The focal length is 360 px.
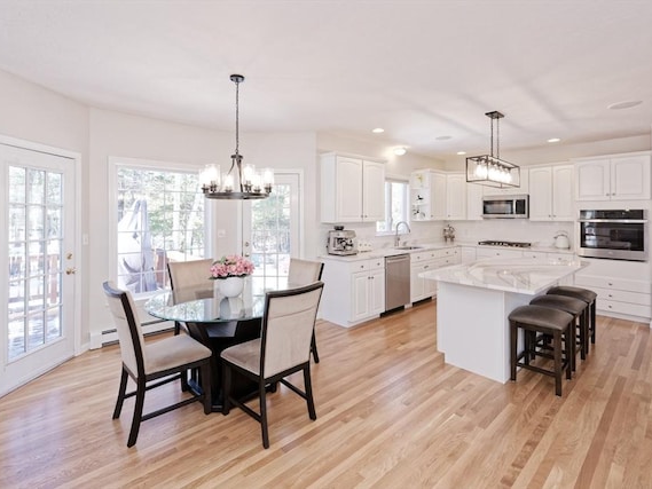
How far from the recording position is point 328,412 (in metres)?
2.61

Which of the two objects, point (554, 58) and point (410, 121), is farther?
point (410, 121)

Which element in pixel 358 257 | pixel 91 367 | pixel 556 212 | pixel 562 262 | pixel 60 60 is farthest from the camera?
pixel 556 212

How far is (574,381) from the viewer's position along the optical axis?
10.1 ft

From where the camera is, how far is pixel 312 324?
249 centimetres

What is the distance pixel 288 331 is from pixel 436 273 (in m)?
1.73

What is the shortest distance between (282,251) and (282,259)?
11 cm

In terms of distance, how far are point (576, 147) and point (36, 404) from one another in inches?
283

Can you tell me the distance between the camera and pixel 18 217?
2998 mm

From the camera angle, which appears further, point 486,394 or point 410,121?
point 410,121

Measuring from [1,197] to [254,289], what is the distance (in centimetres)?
211

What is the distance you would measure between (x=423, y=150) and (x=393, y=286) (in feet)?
8.21

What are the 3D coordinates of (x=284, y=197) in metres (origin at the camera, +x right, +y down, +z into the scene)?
(-0.55, -0.63, 4.86)

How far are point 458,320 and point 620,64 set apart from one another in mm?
2360

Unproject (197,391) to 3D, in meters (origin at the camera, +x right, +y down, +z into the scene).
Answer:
(-0.99, 1.13, 2.79)

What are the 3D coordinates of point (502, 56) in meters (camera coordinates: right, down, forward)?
(1.26, -1.35, 2.64)

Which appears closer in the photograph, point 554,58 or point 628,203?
point 554,58

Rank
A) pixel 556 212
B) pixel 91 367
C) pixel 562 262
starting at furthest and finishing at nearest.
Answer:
1. pixel 556 212
2. pixel 562 262
3. pixel 91 367

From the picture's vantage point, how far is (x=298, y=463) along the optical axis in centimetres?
209

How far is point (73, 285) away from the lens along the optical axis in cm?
359

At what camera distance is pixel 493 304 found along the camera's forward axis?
3.14 m

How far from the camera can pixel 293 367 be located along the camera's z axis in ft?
8.01

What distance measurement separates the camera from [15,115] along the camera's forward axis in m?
2.92
